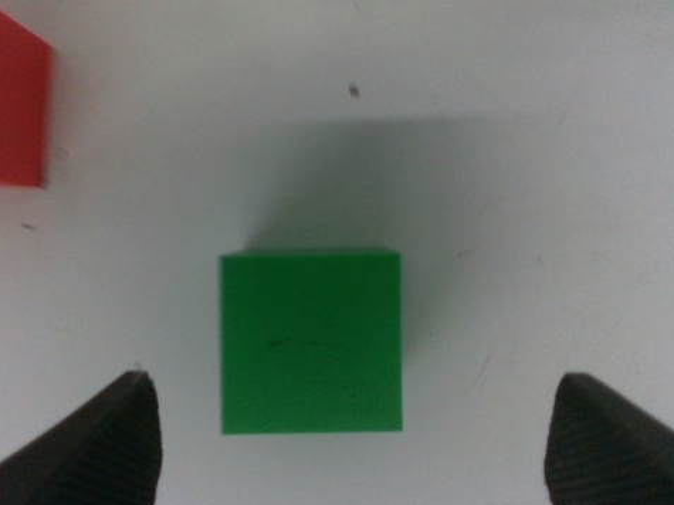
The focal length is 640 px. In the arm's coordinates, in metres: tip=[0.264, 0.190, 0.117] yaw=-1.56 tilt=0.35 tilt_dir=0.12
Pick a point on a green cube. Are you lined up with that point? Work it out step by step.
Green cube: pixel (311, 300)
Spot straight below the gripper: (349, 371)
Error right in the picture ~ -0.011 m
Error up in the picture ~ 0.019 m
Picture right, in the arm's axes = (cos(yaw), sin(yaw)) = (cos(-1.56), sin(-1.56)) = (0.011, -1.000)
Picture up, in the arm's axes = (-sin(yaw), cos(yaw)) = (1.000, 0.011)
Move = error right * picture right + error up * picture up = -0.011 * (0.011, -1.000) + 0.019 * (1.000, 0.011) = (0.019, 0.011) m
New position = tip + move = (0.264, 0.190) + (0.019, 0.011) = (0.283, 0.201) m
Distance to move = sqrt(0.019**2 + 0.011**2) = 0.022 m
Lined up (within 0.02 m)? 0.022 >= 0.02, so no
